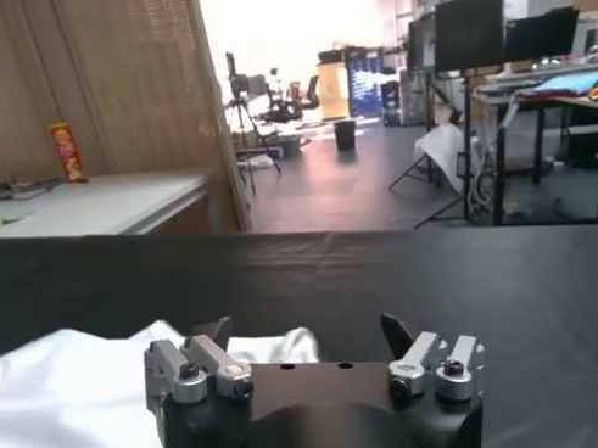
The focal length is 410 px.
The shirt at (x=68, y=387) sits 36.0cm from the camera.
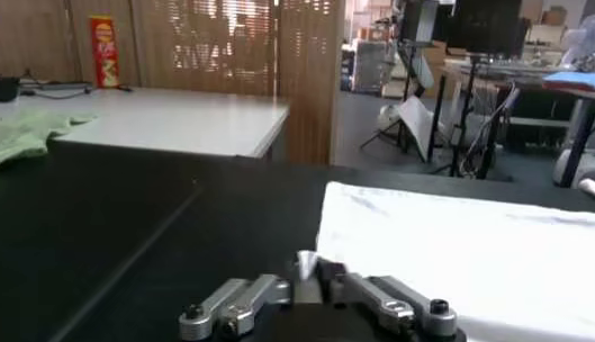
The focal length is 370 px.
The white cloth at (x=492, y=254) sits 36.8cm from the camera.
